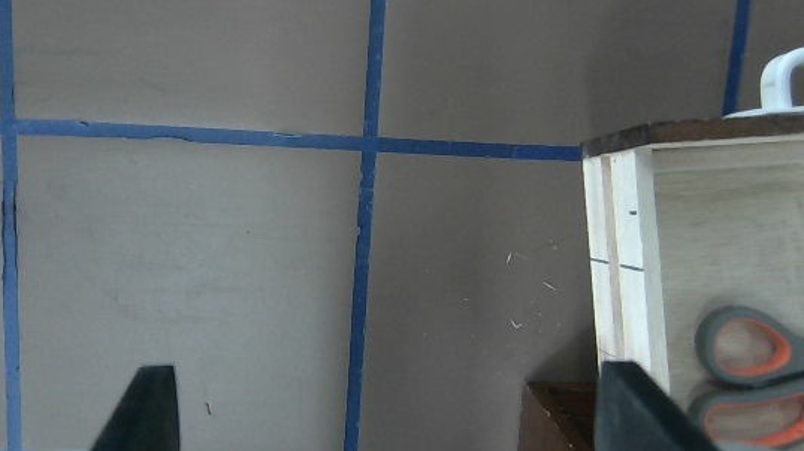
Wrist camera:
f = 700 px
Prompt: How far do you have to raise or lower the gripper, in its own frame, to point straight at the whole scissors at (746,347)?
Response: down by 81 mm

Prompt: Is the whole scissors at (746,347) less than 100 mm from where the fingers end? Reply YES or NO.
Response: NO

